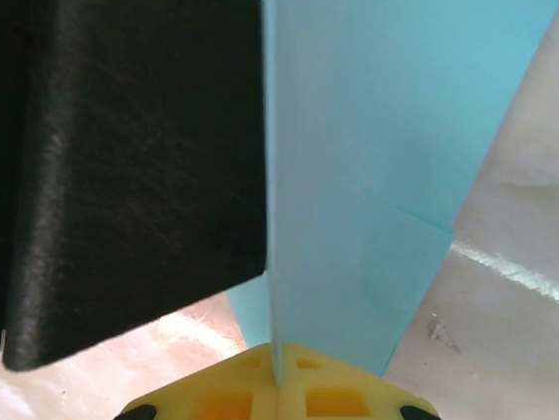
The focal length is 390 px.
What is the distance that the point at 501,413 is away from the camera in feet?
0.357

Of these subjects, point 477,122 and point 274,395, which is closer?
point 274,395

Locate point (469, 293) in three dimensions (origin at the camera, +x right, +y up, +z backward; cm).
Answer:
(5.3, -2.3, -10.8)

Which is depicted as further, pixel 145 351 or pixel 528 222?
pixel 145 351

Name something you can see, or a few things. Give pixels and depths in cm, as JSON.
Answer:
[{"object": "tabletop", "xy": [525, 301], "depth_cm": 10.6}]

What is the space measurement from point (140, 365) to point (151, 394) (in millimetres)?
65

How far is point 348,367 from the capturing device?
0.076 metres

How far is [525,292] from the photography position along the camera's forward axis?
4.15 inches

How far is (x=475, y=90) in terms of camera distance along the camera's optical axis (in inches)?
3.92

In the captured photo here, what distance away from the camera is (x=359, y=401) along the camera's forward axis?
0.223ft

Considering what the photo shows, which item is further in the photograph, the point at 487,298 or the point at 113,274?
the point at 487,298

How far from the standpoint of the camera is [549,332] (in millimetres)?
105

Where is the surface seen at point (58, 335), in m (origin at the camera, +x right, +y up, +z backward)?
(-0.027, -0.015, -0.046)

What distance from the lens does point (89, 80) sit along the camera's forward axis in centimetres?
4.0

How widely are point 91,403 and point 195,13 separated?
134 millimetres

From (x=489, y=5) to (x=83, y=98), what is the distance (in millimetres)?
101

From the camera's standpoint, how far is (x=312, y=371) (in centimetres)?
7.5

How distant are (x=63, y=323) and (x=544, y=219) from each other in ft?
0.371
